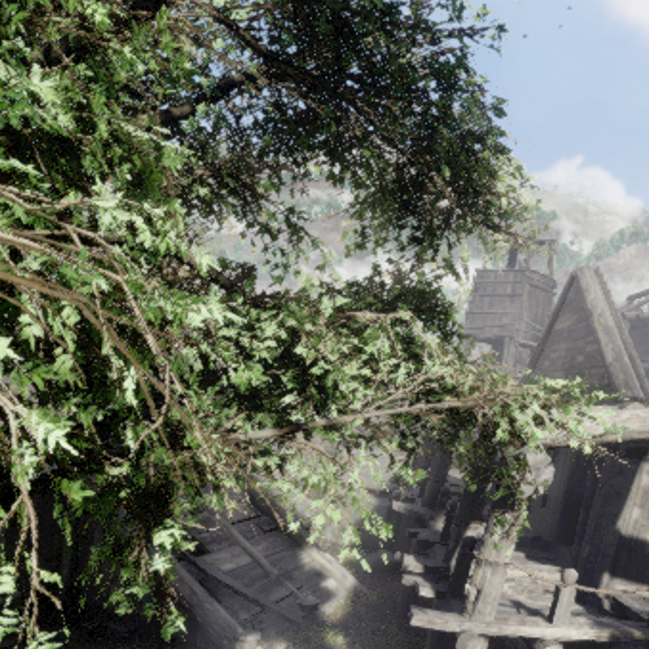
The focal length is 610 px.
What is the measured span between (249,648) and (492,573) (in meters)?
6.19

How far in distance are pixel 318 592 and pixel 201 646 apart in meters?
3.66

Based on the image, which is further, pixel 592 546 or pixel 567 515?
pixel 567 515

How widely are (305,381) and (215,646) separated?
899 cm

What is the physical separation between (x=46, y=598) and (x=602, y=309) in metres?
13.8

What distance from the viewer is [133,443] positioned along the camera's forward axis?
12.7ft

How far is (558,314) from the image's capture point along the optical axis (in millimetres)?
15474

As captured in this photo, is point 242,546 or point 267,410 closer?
point 267,410

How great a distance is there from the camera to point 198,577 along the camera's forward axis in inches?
495

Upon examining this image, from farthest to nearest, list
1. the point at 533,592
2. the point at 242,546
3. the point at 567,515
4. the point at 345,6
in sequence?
1. the point at 242,546
2. the point at 567,515
3. the point at 533,592
4. the point at 345,6

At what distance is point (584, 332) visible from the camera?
1291cm

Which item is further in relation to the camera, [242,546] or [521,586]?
[242,546]

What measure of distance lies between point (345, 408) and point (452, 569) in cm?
547

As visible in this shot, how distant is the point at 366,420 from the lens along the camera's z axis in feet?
17.9

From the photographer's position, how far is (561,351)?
47.6 ft

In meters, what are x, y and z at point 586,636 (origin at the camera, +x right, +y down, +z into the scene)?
(3.30, 3.92, 6.92)

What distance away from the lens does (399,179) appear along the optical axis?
768cm

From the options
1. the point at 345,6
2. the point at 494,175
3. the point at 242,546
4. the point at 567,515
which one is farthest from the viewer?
the point at 242,546

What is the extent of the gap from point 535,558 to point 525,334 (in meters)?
25.2

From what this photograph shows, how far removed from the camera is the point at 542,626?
703cm

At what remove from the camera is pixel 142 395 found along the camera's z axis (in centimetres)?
255

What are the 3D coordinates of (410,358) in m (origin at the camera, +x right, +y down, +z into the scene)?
(0.83, 0.36, 5.82)

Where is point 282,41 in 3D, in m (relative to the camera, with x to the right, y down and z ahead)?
(-0.27, -1.97, 4.88)
